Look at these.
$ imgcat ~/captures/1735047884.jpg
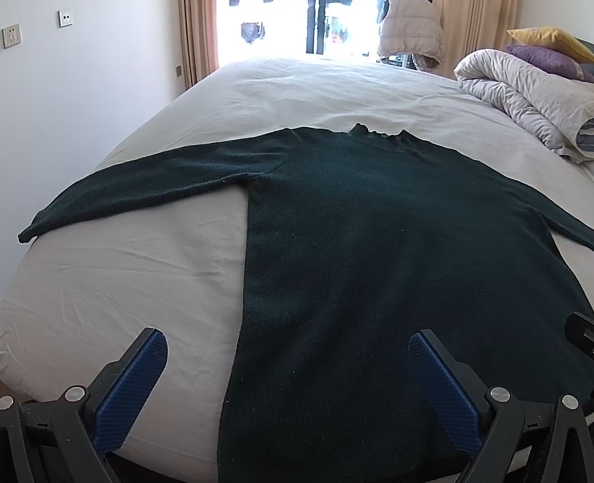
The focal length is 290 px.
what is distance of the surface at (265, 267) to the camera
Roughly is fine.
I'd estimate 293 mm.
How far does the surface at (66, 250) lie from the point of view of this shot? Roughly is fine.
300 mm from the camera.
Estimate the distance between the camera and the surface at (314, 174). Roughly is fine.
Depth: 437 mm.
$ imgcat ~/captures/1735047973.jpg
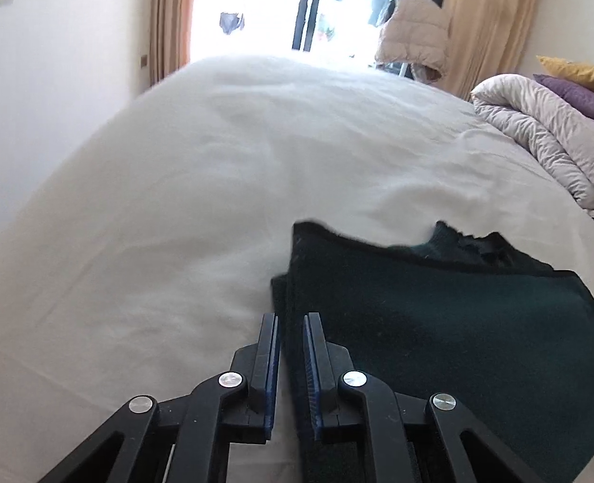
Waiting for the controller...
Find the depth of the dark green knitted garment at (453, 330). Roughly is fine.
Somewhere near 191 mm.
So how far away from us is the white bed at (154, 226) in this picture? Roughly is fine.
Approximately 234 mm.
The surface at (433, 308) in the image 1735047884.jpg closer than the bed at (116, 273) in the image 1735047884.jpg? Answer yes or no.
Yes.
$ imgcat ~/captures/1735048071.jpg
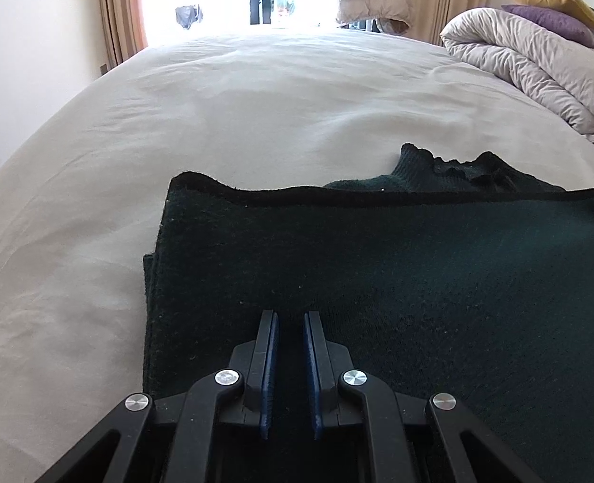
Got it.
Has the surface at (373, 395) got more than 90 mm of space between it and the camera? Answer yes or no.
No.
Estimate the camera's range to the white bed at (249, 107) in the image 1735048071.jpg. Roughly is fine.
297 mm.
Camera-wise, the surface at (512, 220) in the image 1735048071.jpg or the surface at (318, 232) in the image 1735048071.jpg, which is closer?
The surface at (318, 232) in the image 1735048071.jpg, by the look of it.
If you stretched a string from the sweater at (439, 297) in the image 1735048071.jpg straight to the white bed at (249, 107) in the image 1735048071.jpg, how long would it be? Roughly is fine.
Around 272 mm, point to point.
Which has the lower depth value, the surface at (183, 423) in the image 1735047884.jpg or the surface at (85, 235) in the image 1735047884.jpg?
I'd say the surface at (183, 423) in the image 1735047884.jpg.
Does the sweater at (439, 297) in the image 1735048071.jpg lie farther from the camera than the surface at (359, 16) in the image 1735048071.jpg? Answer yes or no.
No.
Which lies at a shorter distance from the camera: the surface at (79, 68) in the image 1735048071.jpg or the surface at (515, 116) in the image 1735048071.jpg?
That's the surface at (515, 116) in the image 1735048071.jpg.
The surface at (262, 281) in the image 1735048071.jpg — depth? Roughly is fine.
About 123 mm.
